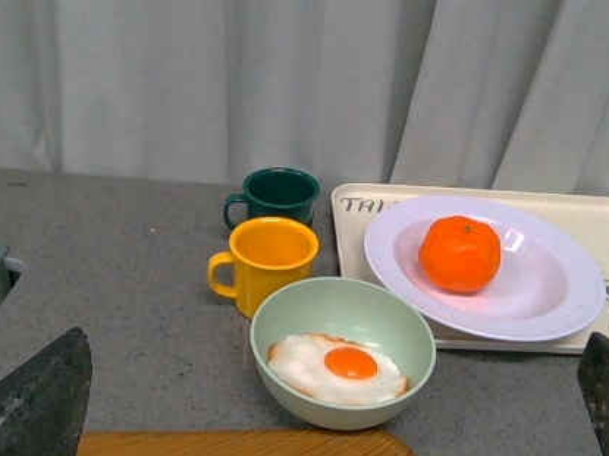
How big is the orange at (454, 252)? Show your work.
Physical size ≈ 7.1 cm
Edge pixels: (423, 241), (498, 268)
Size in pixels = sqrt((498 - 423)^2 + (268 - 241)^2) = 80 px
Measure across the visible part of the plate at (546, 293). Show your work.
Physical size ≈ 22.1 cm
Edge pixels: (368, 229), (602, 307)
Size in pixels = sqrt((602 - 368)^2 + (307 - 229)^2) = 247 px
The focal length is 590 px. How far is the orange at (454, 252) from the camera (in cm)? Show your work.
Depth = focal length * physical size / size in pixels = 590 * 7.1 / 80 = 52.4 cm
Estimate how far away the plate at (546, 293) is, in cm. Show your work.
Depth = focal length * physical size / size in pixels = 590 * 22.1 / 247 = 52.8 cm
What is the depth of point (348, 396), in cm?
41.8
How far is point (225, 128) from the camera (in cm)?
68.5
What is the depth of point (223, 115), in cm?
67.5
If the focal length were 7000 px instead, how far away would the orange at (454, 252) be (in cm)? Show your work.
Depth = focal length * physical size / size in pixels = 7000 * 7.1 / 80 = 621.2 cm
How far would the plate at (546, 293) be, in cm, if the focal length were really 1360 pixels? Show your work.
Depth = focal length * physical size / size in pixels = 1360 * 22.1 / 247 = 121.7 cm
